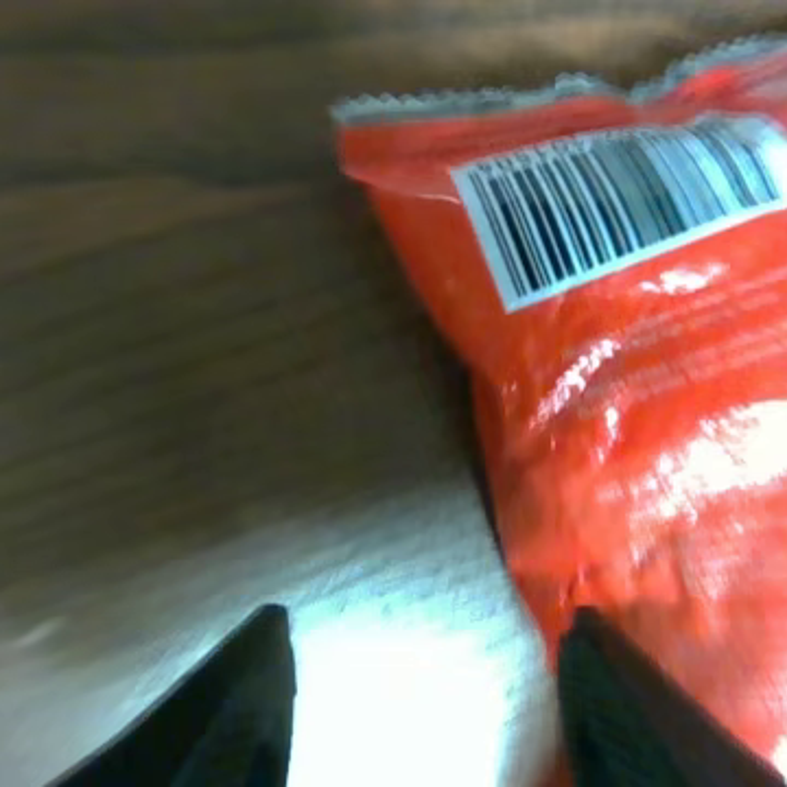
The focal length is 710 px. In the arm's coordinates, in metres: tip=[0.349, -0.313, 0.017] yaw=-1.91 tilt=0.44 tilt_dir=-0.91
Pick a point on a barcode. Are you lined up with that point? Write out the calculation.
Barcode: pixel (593, 200)
Spot straight below the gripper: (381, 588)
Error right in the picture ~ 0.019 m
Error up in the picture ~ 0.059 m
Picture right, in the arm's axes = (cos(yaw), sin(yaw)) = (cos(-1.91), sin(-1.91)) = (-0.333, -0.943)
Picture up, in the arm's axes = (-sin(yaw), cos(yaw)) = (0.943, -0.333)
Move = error right * picture right + error up * picture up = 0.019 * (-0.333, -0.943) + 0.059 * (0.943, -0.333) = (0.049, -0.038) m
Target = tip + move = (0.349, -0.313) + (0.049, -0.038) = (0.398, -0.351) m
Distance to move = sqrt(0.049**2 + (-0.038)**2) = 0.062 m
Lined up (within 0.02 m)? 0.062 >= 0.02, so no
